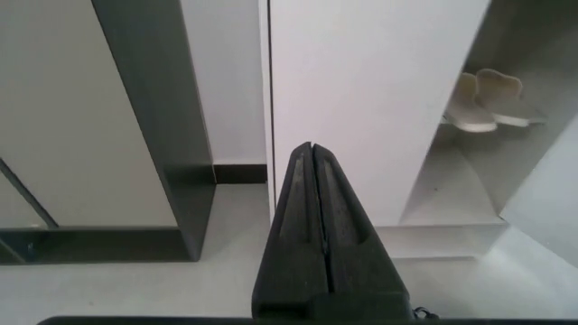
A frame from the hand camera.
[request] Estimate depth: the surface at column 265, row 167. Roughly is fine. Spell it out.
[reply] eight hundred twenty-three millimetres
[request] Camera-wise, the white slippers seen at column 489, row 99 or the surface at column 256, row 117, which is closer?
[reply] the white slippers seen at column 489, row 99
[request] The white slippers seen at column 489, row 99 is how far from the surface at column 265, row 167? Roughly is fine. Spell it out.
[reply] five hundred thirty-five millimetres
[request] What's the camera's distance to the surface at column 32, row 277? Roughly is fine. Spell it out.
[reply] six hundred forty-three millimetres
